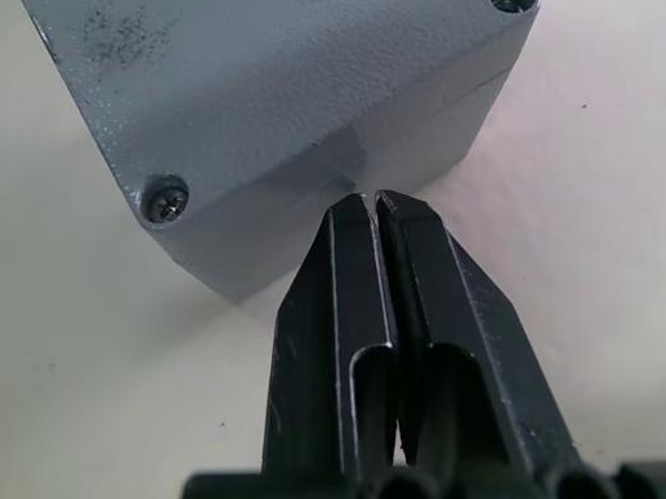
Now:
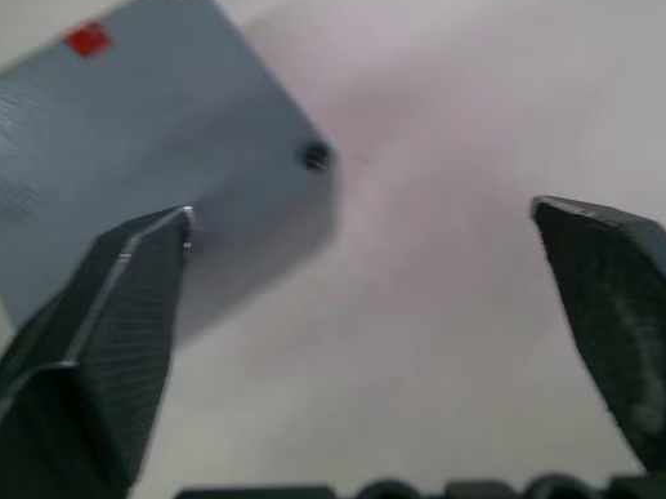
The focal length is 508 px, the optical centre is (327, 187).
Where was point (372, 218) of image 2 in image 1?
[523, 149]
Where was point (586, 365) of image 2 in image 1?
on the gripper
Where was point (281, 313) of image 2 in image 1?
hidden
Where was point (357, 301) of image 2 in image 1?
[512, 241]
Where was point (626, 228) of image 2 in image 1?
on the gripper
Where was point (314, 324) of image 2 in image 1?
hidden
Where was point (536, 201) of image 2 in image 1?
on the gripper
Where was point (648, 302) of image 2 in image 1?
on the gripper
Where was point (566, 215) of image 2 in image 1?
on the gripper
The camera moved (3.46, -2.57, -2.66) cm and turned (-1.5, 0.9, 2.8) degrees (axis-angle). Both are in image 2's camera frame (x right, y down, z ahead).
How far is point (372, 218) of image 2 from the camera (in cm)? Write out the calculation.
Match in image 1: (523, 149)
Lens distortion: small
With the camera's turn undone = (523, 149) rotated by (1.5, -0.9, -2.8) degrees = (512, 127)
Disparity in x = 512 − 372 = 140 px
Pixels from centre = 512 − 327 = 185 px
Depth = (focal length × move right − pixels from centre × move ahead) / disparity = (508 × 3.46 − 185 × (-2.66)) / 140 = (1757.68 − (-492.1)) / 140 = 2249.78 / 140 = 16.1 cm
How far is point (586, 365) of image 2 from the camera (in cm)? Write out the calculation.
Match in image 1: it moves with the camera, so can't triangulate
Depth ≈ 8.2 cm
